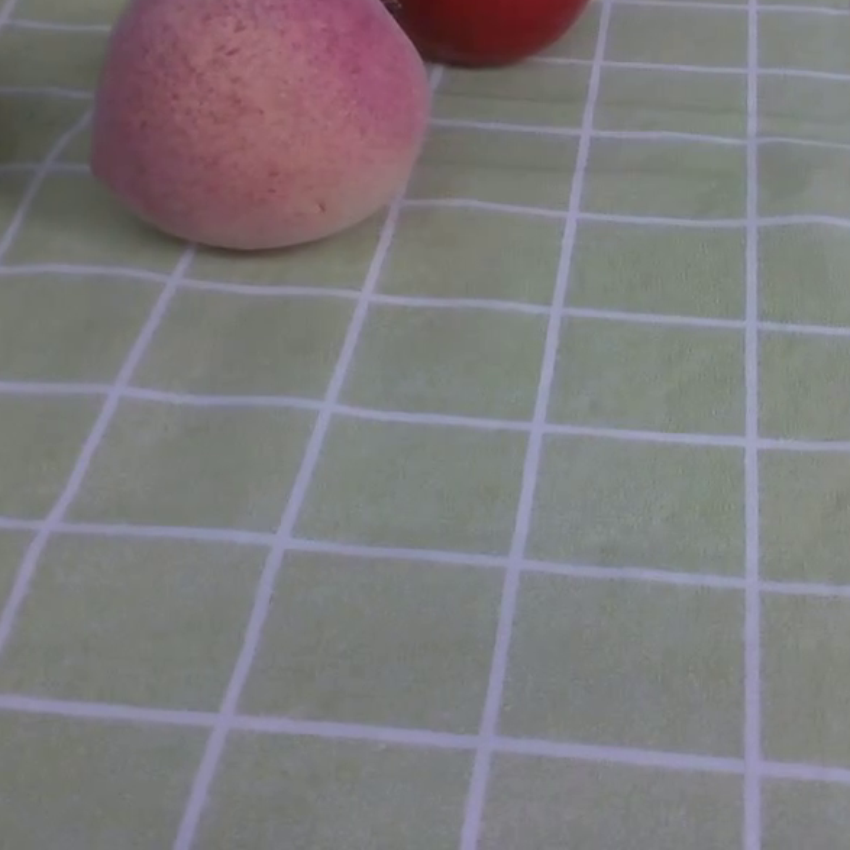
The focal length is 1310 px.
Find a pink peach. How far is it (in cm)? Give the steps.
Pixel: (259, 113)
Endpoints: (107, 52), (424, 131)
Span in pixels = sqrt((424 - 107)^2 + (131 - 52)^2) = 327 px
True span ≈ 7.4 cm
Distance = focal length * true span / span in pixels = 1310 * 7.4 / 327 = 29.6 cm
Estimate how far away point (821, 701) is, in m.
0.243
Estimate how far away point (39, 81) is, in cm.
39.5
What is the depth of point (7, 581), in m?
0.263
